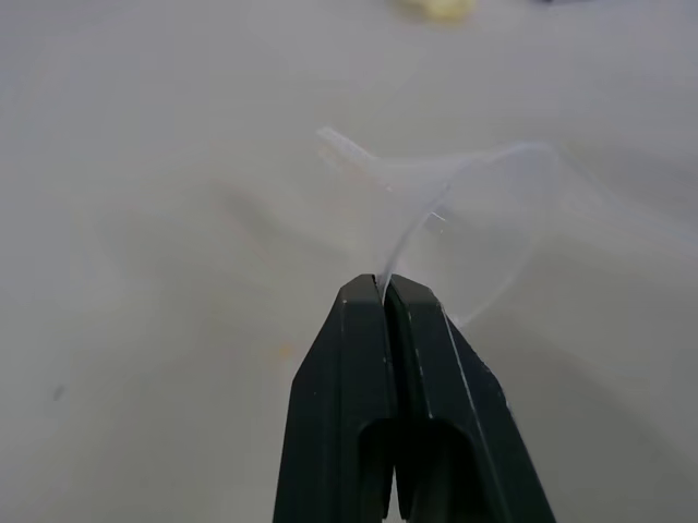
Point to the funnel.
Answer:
(458,208)

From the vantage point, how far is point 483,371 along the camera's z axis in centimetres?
6.5

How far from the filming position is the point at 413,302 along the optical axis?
0.243ft

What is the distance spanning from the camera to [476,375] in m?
0.063

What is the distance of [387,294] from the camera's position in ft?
0.267

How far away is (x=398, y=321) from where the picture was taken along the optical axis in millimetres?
73

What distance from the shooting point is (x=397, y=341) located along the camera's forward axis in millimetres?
70

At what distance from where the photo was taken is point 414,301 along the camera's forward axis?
0.075m
